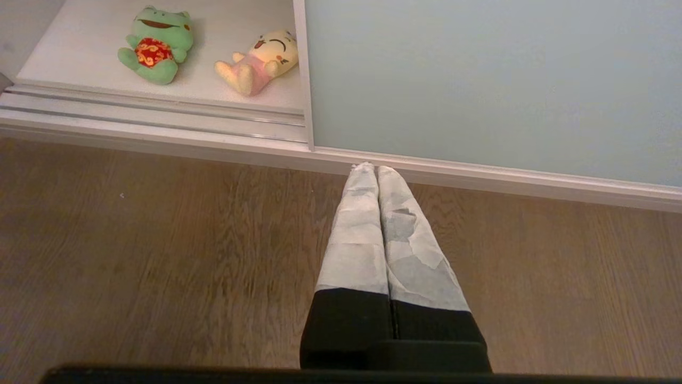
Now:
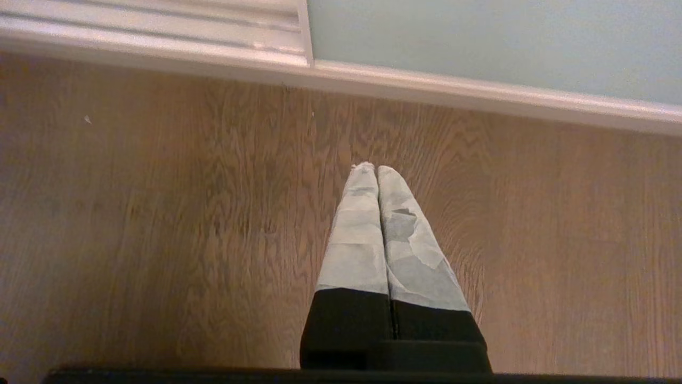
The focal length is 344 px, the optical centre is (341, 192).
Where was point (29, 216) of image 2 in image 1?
[54, 278]
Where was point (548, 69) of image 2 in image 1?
[496, 150]
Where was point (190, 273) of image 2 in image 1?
[196, 332]
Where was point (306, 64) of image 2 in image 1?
[307, 150]
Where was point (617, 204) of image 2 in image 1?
[580, 264]
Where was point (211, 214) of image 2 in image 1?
[220, 275]
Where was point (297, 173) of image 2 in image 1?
[298, 239]
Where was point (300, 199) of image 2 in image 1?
[300, 262]
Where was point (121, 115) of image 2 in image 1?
[151, 192]
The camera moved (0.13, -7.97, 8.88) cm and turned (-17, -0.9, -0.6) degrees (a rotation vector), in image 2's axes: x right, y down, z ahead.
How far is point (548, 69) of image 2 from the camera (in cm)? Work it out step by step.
In image 1: (496, 150)
Lens distortion: small
Without the rotation = (496, 150) rotated by (17, 0.9, 0.6) degrees = (517, 40)
Shift in x = 517 - 548 = -31 px
Pixels from centre = 517 - 341 = 176 px
Depth = (focal length · move right - pixels from centre · move ahead) / shift = (344 · 0.13 - 176 · 8.88) / (-31) = (44.72 - 1562.88) / (-31) = -1518.16 / (-31) = 49.0 cm
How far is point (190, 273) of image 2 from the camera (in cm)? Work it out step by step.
In image 1: (196, 332)
Lens distortion: small
Without the rotation = (196, 332) rotated by (17, 0.9, 0.6) degrees = (211, 221)
Shift in y = 221 - 273 = -52 px
Pixels from centre = 221 - 192 = 29 px
Depth = (focal length · move down - pixels from centre · move ahead) / shift = (344 · (-7.97) - 29 · 8.88) / (-52) = (-2741.68 - 257.52) / (-52) = -2999.2 / (-52) = 57.7 cm
